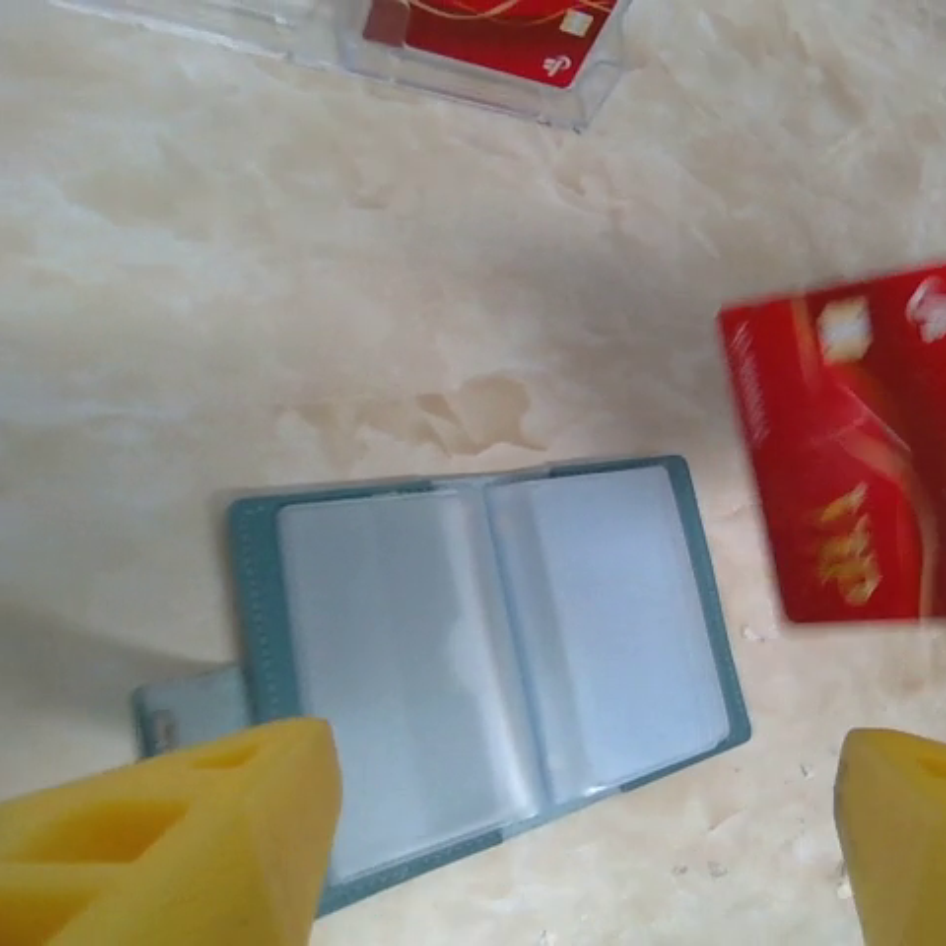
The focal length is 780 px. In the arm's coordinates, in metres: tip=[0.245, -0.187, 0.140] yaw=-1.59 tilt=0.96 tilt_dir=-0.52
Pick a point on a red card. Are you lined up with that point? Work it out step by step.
Red card: pixel (868, 444)
Where the gripper would land if lowered straight down: (298, 758)
Gap right in the image ~ 0.082 m
Gap up in the image ~ 0.066 m
Image right, in the arm's axes = (cos(yaw), sin(yaw)) = (cos(-1.59), sin(-1.59)) = (-0.019, -1.000)
Image up, in the arm's axes = (-sin(yaw), cos(yaw)) = (1.000, -0.019)
Move = gap right * image right + gap up * image up = 0.082 * (-0.019, -1.000) + 0.066 * (1.000, -0.019) = (0.064, -0.083) m
New position = tip + move = (0.245, -0.187) + (0.064, -0.083) = (0.309, -0.270) m
Length of the move = sqrt(0.064**2 + (-0.083)**2) = 0.105 m
Lined up (within 0.02 m)? 0.105 >= 0.02, so no
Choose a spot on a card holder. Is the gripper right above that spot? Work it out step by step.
Card holder: pixel (487, 661)
Where the gripper would land if lowered straight down: (298, 758)
Gap right in the image ~ 0.046 m
Gap up in the image ~ 0.027 m
Image right, in the arm's axes = (cos(yaw), sin(yaw)) = (cos(-1.59), sin(-1.59)) = (-0.019, -1.000)
Image up, in the arm's axes = (-sin(yaw), cos(yaw)) = (1.000, -0.019)
Move = gap right * image right + gap up * image up = 0.046 * (-0.019, -1.000) + 0.027 * (1.000, -0.019) = (0.026, -0.047) m
New position = tip + move = (0.245, -0.187) + (0.026, -0.047) = (0.271, -0.234) m
Length of the move = sqrt(0.026**2 + (-0.047)**2) = 0.054 m
Lined up (within 0.02 m)? 0.054 >= 0.02, so no
